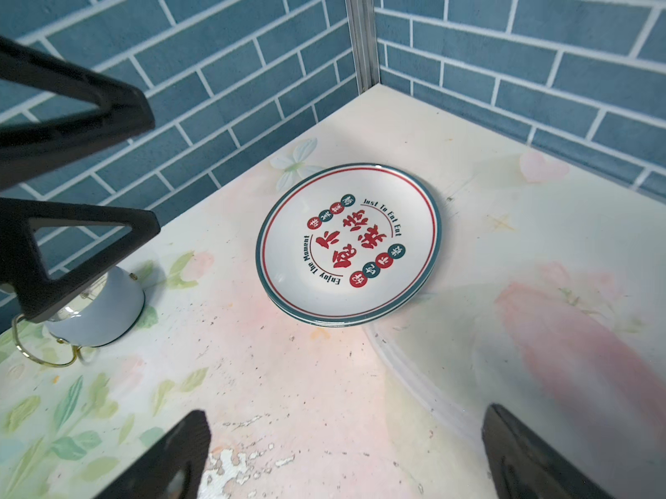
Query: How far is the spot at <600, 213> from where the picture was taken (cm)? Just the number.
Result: 28
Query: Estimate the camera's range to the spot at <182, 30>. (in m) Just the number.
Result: 0.37
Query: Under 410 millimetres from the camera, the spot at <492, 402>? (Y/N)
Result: Y
